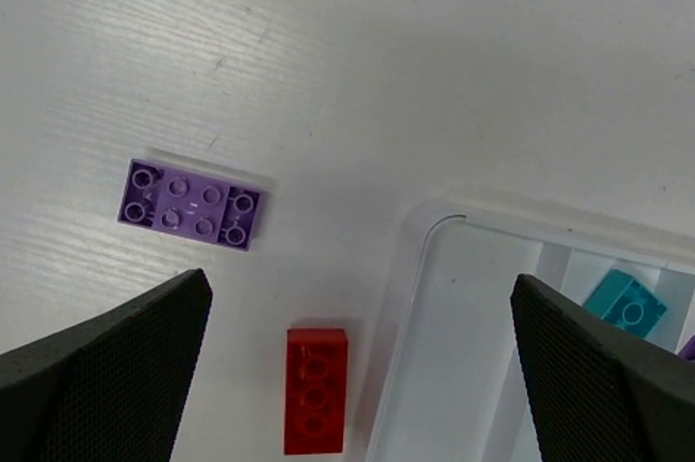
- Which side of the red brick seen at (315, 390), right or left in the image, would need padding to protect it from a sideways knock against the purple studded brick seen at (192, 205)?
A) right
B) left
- B
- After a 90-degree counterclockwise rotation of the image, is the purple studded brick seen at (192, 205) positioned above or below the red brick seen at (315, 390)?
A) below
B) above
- A
